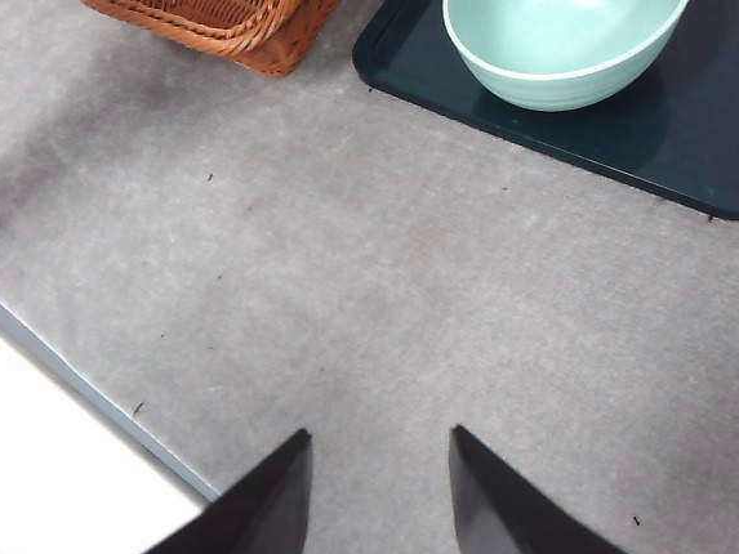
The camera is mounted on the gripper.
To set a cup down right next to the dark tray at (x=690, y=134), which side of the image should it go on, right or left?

right

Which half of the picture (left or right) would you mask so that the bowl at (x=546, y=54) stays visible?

left

